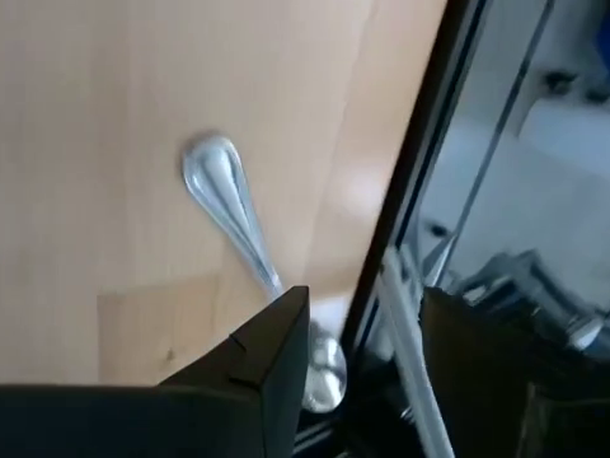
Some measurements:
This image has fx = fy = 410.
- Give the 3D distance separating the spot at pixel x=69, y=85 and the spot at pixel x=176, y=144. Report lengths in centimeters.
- ~3.2 cm
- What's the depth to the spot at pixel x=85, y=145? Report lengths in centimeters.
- ~11.4 cm
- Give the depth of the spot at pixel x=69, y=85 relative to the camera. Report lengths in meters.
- ~0.105 m
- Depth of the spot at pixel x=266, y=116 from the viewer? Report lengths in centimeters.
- ~14.4 cm
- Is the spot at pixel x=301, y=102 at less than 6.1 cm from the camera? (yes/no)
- no
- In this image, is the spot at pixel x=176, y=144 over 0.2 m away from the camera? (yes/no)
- no
